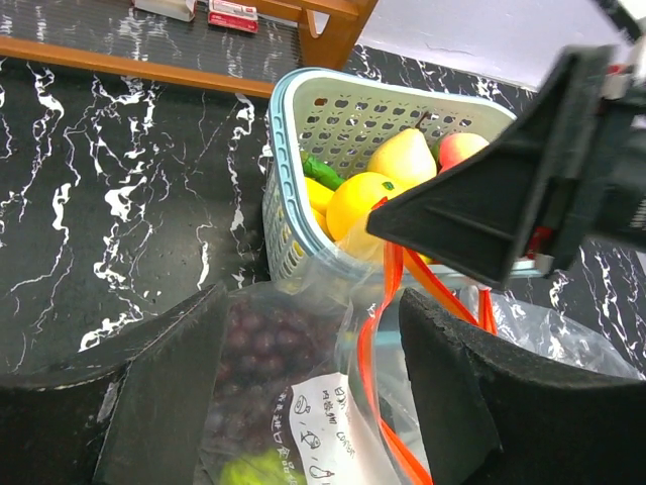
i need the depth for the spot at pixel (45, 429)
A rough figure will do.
approximately 5cm
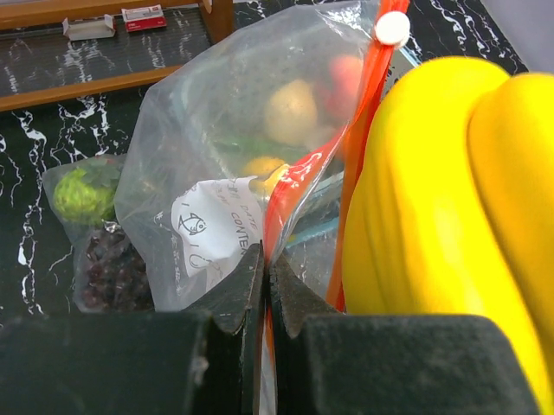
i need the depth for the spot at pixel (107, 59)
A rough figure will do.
approximately 57cm
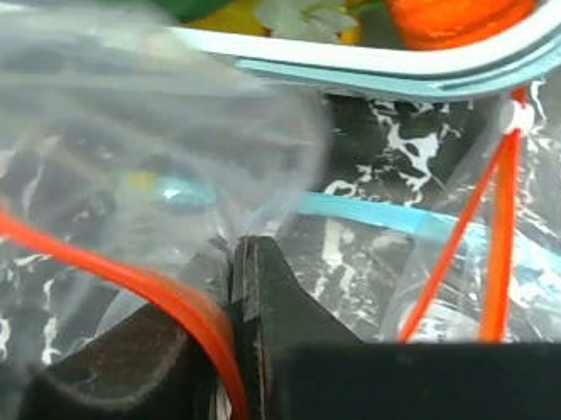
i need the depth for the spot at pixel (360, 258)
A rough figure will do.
approximately 37cm
